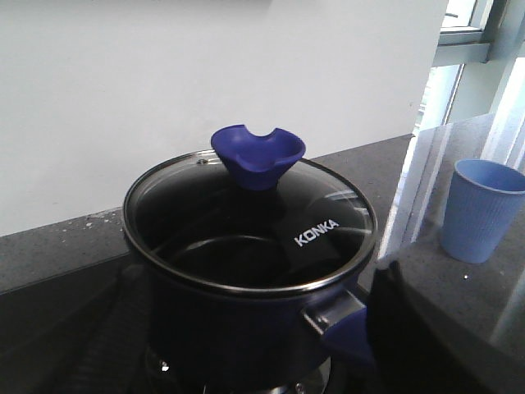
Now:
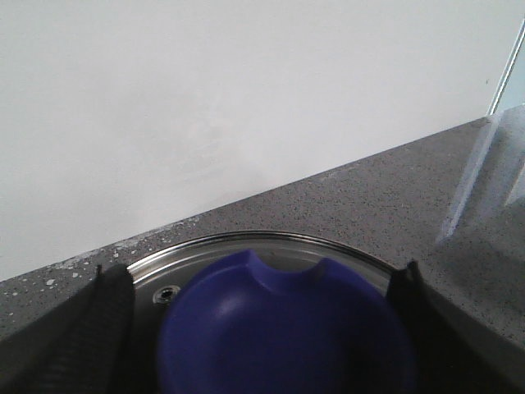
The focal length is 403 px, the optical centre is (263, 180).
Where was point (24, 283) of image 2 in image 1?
[70, 225]
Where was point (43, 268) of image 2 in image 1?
[82, 216]
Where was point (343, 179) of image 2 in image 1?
hidden
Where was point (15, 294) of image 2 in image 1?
[64, 230]
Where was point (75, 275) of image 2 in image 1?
[106, 221]
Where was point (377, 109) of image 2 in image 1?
[325, 118]
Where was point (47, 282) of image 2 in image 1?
[86, 224]
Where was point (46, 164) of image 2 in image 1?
[95, 137]
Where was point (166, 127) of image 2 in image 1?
[175, 118]
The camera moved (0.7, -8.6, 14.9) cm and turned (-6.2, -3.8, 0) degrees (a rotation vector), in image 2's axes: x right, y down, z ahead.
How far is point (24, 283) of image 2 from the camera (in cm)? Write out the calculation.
Same point in image 1: (70, 225)
Lens distortion: small
With the camera's turn undone = (70, 225) rotated by (6.2, 3.8, 0) degrees = (103, 181)
Shift in y = 181 - 283 = -102 px
Pixels from centre = 181 - 180 = 1 px
Depth = (focal length · move down - pixels from centre · move ahead) / shift = (403 · (-8.6) - 1 · 14.9) / (-102) = (-3465.8 - 14.9) / (-102) = -3480.7 / (-102) = 34.1 cm
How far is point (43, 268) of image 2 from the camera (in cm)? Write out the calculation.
Same point in image 1: (82, 216)
Lens distortion: small
With the camera's turn undone = (82, 216) rotated by (6.2, 3.8, 0) degrees = (114, 172)
Shift in y = 172 - 268 = -96 px
Pixels from centre = 172 - 180 = -8 px
Depth = (focal length · move down - pixels from centre · move ahead) / shift = (403 · (-8.6) - (-8) · 14.9) / (-96) = (-3465.8 - (-119.2)) / (-96) = -3346.6 / (-96) = 34.9 cm
